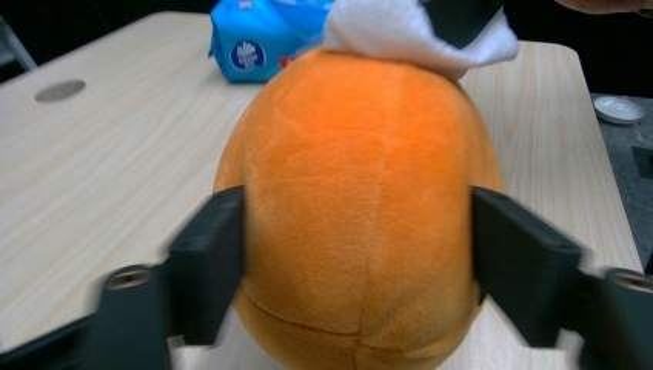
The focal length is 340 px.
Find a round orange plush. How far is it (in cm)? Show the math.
Pixel: (359, 151)
Edge pixels: (246, 198), (470, 235)
Span in the image = √((470 − 246)² + (235 − 198)²) = 227 px
Actual span ≈ 5.7 cm
Distance = focal length × actual span / span in the image = 340 × 5.7 / 227 = 8.5 cm
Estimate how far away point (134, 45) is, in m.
0.448
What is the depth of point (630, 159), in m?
1.153
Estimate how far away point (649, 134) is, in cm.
123.7
